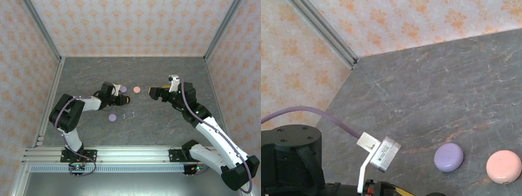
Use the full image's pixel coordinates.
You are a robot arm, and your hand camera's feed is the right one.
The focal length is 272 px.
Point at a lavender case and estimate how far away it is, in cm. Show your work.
Pixel: (449, 156)
Opposite edges: (434, 157), (464, 157)
Span in pixels = 464 - 434 = 30 px
Actual span ~ 5.0 cm
Distance from the camera = focal length * actual span / span in pixels = 272 * 5.0 / 30 = 45.3 cm
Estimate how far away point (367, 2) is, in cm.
70.4
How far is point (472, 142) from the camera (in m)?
0.451
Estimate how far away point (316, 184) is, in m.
0.321
